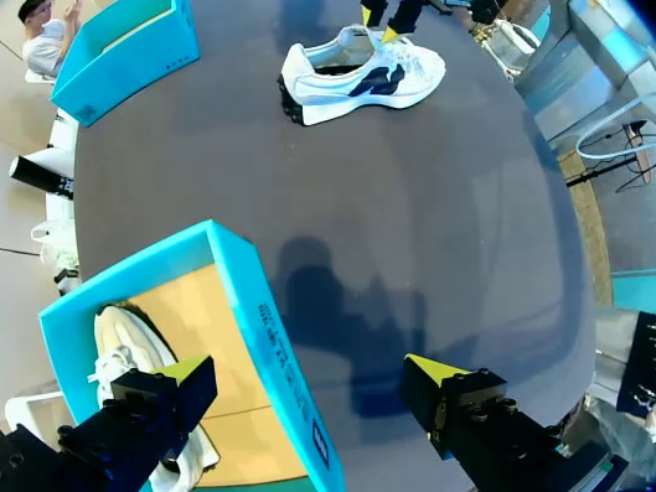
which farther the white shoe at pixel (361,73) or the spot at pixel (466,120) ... The spot at pixel (466,120)
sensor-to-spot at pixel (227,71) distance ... 37 cm
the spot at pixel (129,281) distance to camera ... 23 cm
